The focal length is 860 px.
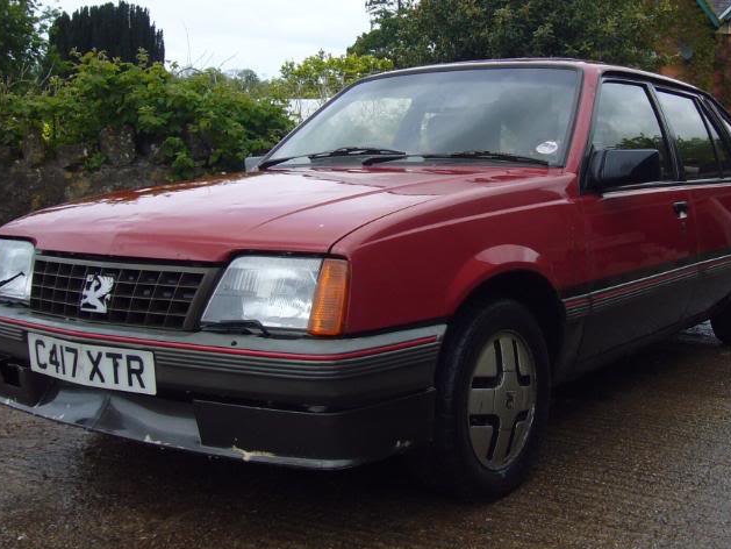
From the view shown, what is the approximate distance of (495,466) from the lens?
2.87 meters

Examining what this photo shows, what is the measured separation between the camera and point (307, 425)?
231 cm

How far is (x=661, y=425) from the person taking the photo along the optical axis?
373 cm

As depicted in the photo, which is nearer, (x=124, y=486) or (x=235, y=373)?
(x=235, y=373)

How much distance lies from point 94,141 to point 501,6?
9810 millimetres

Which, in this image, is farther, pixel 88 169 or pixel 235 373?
pixel 88 169

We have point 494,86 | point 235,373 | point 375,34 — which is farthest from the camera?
point 375,34

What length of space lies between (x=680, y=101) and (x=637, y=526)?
2.54 m

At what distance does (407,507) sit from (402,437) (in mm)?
501

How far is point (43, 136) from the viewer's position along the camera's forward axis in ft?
22.1

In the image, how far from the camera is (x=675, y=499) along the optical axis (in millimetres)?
2934

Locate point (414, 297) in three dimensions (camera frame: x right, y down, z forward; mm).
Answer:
(142, 65, 2468)

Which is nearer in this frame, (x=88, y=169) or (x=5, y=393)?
(x=5, y=393)

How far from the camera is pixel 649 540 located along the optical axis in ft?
8.62

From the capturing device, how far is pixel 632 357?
16.4ft

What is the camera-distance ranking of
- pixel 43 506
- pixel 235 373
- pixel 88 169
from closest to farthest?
pixel 235 373
pixel 43 506
pixel 88 169

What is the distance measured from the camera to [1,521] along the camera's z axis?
285 centimetres

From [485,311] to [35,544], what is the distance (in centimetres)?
151

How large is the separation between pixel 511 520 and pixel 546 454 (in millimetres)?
662

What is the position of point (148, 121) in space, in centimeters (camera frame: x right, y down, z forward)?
(-164, -116, 662)

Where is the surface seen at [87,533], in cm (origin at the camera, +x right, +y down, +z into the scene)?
(-84, 79, 273)

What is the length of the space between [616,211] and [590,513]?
1.24m

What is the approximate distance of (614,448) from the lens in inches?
136
